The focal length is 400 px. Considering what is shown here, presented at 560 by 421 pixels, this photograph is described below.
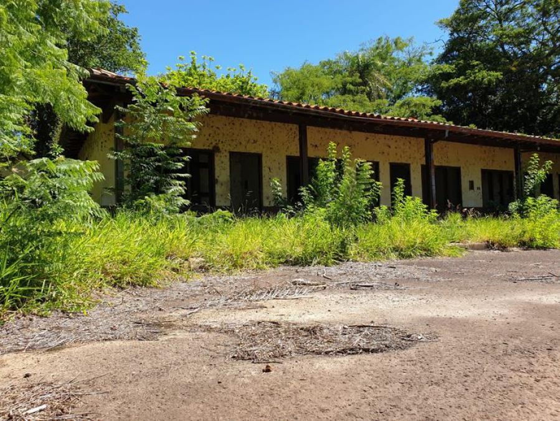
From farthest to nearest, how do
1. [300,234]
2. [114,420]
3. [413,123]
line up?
[413,123] → [300,234] → [114,420]

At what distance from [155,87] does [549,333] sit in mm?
6082

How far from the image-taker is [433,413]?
1433 mm

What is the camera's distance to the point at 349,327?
2445mm

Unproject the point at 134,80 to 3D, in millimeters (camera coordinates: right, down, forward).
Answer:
(-2497, -2229, 6906)

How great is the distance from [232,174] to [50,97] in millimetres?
6367

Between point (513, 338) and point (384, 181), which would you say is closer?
point (513, 338)

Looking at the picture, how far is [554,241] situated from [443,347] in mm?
7526

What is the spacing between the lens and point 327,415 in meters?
1.43

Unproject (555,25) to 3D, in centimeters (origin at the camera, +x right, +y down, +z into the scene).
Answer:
(1422, -952, 2073)

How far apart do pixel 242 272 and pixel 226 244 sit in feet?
1.89

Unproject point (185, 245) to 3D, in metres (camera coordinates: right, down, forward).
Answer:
(-1.16, 0.43, 4.95)

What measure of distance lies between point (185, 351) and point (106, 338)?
0.61 metres

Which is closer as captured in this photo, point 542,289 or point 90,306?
point 90,306

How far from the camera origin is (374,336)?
7.48ft

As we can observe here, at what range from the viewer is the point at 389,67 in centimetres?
2811

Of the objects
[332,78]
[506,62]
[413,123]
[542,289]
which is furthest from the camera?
[332,78]

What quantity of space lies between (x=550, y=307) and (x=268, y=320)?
213 cm

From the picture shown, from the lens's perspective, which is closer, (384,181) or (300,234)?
(300,234)

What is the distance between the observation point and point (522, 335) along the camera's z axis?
2.28m

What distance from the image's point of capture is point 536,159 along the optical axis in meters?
9.47

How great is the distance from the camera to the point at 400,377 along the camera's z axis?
1.72 metres

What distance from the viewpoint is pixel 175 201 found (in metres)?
6.16
